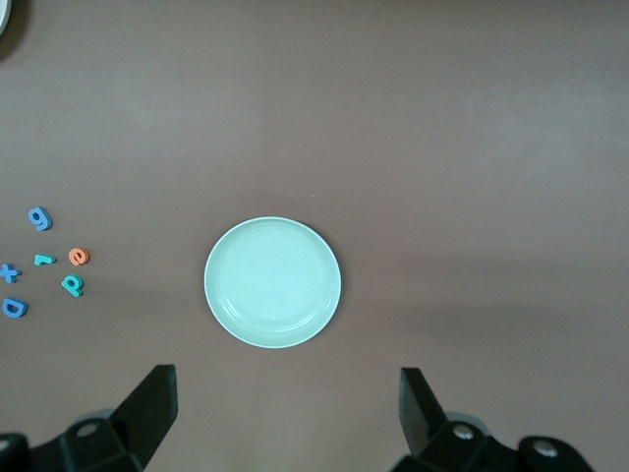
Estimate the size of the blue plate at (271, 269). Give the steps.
Actual span ≈ 20.1 cm
Edge pixels: (204, 282), (340, 282)
Span in the image = 340 - 204 = 136 px
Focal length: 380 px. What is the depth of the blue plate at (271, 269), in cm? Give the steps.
Depth = focal length × actual span / span in the image = 380 × 20.1 / 136 = 56.2 cm
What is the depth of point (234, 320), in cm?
57.8
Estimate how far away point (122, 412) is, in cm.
11.5
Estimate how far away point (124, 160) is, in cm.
55.0
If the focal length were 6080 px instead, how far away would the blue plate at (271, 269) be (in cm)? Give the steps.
Depth = focal length × actual span / span in the image = 6080 × 20.1 / 136 = 898.6 cm
